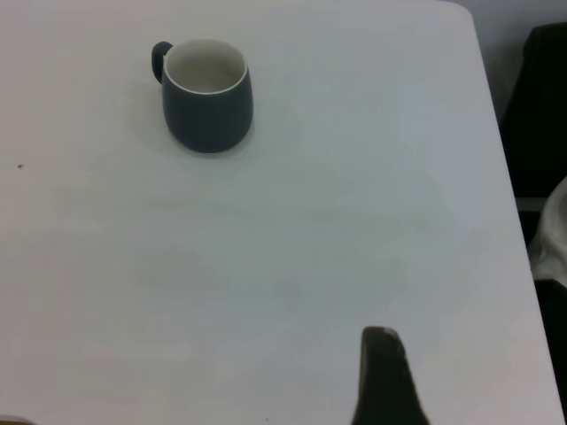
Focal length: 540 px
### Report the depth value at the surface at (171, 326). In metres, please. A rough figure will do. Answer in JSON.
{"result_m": 0.48}

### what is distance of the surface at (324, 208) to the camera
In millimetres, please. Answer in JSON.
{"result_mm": 550}

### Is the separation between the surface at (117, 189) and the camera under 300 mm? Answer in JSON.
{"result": false}

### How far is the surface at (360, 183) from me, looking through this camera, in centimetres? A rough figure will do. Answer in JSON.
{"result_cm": 57}

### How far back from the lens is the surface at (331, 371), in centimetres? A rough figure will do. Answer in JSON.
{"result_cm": 47}

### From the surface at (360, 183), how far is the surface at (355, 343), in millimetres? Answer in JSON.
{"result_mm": 172}

